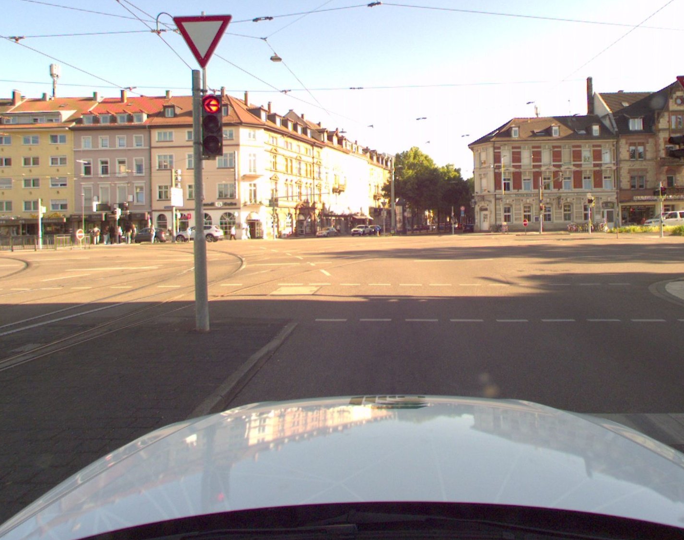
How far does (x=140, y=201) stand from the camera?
2383 inches

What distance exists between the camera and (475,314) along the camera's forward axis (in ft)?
24.2

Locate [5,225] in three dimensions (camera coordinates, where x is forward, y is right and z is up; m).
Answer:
(62.21, -42.03, 5.89)

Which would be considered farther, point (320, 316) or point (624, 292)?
point (624, 292)

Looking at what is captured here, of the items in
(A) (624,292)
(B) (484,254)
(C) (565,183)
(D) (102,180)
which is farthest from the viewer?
(D) (102,180)

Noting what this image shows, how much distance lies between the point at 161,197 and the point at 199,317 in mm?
57066

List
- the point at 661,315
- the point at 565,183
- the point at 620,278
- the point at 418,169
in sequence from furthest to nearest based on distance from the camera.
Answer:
1. the point at 418,169
2. the point at 565,183
3. the point at 620,278
4. the point at 661,315

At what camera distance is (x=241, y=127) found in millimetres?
57708

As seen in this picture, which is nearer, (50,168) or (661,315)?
(661,315)

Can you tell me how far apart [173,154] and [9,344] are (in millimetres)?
57710

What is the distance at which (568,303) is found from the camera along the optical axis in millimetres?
8149

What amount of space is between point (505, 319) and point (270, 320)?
3.52 meters

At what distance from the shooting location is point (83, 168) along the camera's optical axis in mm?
60713

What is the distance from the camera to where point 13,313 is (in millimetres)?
8355

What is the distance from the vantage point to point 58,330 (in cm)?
687

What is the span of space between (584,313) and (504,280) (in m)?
3.91

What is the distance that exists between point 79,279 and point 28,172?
58.7 m

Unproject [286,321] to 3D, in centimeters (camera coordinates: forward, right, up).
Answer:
(713, -78, -73)

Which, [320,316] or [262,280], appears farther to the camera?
[262,280]

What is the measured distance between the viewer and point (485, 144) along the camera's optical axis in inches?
2187

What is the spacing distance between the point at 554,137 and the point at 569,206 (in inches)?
344

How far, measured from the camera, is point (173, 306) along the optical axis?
8.61 m

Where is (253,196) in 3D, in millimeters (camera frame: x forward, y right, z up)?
(59357, -10984, 9346)
